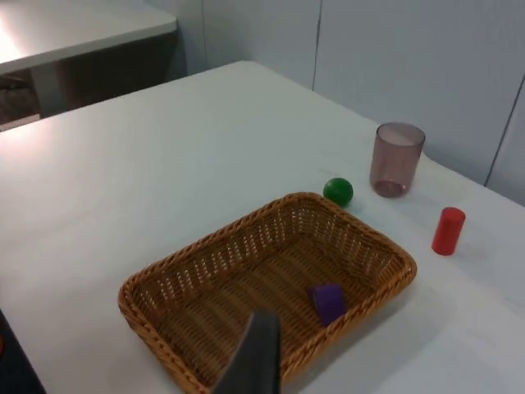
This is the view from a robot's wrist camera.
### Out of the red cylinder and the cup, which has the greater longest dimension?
the cup

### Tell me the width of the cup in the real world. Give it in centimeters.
approximately 6 centimetres

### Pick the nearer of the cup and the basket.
the basket

